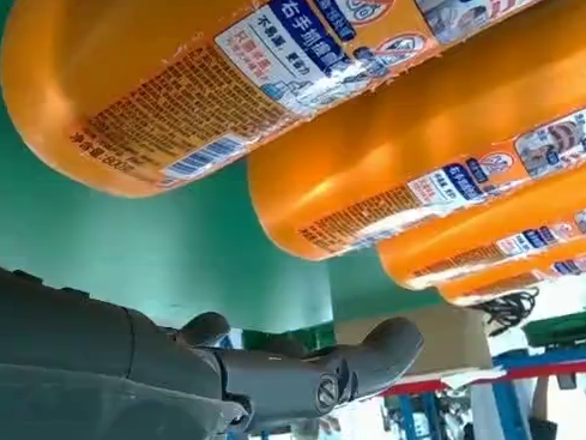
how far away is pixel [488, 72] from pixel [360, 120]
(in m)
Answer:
0.057 m.
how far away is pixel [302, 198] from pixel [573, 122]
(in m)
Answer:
0.121 m.
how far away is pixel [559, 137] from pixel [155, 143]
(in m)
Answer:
0.164 m.
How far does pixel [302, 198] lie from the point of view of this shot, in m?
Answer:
0.252 m.
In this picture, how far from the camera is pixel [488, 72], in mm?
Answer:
213 mm.
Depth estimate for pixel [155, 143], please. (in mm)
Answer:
166 mm.
